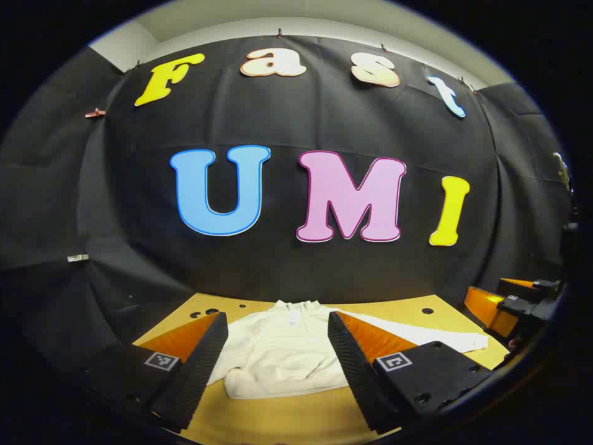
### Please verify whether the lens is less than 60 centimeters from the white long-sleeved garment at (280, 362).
Yes

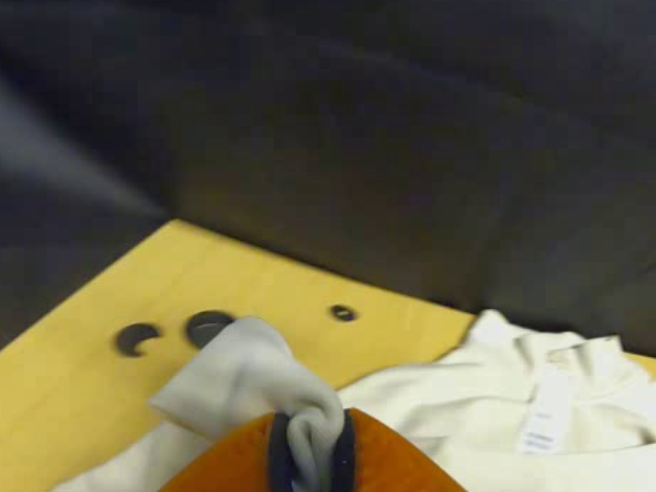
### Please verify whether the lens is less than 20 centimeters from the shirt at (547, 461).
No

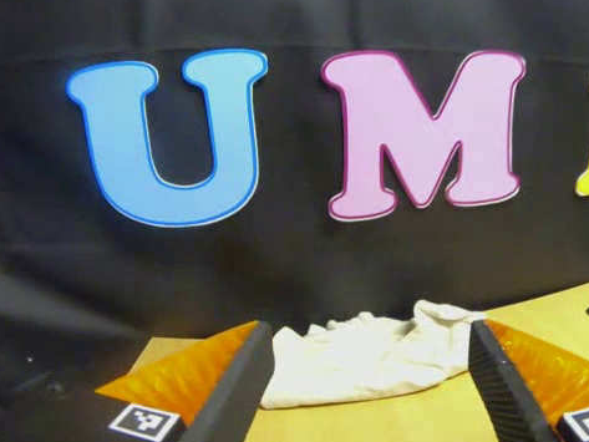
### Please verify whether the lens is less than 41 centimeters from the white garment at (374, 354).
No

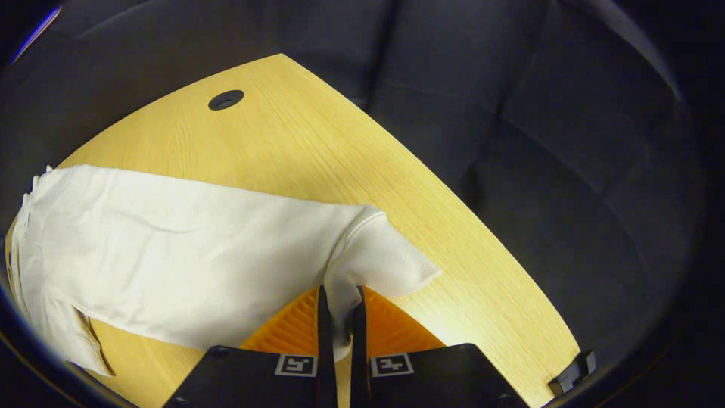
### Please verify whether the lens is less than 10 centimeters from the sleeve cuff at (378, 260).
No

